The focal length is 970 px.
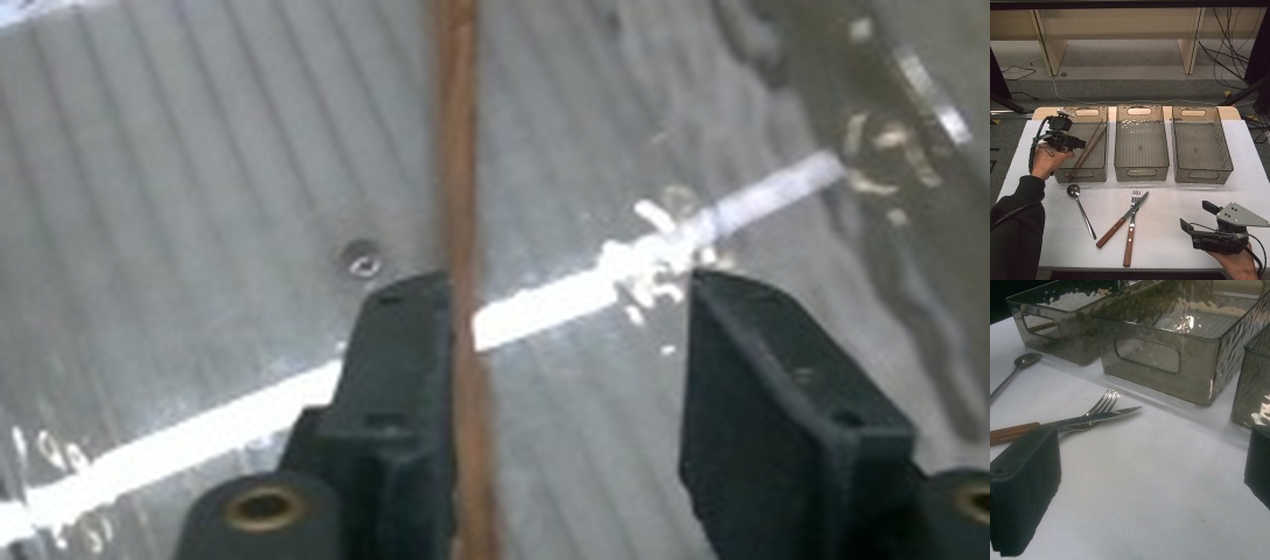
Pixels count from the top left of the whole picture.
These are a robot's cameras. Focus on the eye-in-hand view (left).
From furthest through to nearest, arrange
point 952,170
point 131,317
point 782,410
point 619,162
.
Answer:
point 619,162, point 131,317, point 952,170, point 782,410

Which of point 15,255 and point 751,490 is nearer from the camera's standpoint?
point 751,490

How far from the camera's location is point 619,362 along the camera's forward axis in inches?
7.85

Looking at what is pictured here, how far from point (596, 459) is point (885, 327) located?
0.060m

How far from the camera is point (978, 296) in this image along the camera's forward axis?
0.145 m

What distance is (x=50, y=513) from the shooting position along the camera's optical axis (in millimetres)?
176

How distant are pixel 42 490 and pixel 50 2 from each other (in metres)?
0.106

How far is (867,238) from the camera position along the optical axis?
0.540 feet

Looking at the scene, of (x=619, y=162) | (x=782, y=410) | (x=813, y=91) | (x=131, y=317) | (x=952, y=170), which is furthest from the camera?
(x=619, y=162)

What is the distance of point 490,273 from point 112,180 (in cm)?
8.0

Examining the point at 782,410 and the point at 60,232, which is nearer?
the point at 782,410

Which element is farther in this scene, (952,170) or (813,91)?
(813,91)

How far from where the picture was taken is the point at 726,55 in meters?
0.184

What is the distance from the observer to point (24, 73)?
0.669 ft

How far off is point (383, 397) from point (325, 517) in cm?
1.3

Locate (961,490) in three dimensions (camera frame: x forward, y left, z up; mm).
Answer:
(72, -35, -16)

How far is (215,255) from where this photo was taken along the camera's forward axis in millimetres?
196

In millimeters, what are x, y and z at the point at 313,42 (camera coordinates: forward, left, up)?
(215, 41, 53)

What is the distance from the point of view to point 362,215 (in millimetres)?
203

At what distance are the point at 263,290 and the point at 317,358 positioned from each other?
1.8 centimetres

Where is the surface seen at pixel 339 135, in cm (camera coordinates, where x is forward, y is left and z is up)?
(20.8, 3.4, 3.1)

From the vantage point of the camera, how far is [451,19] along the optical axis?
22.1cm

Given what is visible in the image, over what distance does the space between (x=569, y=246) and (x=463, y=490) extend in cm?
5.6
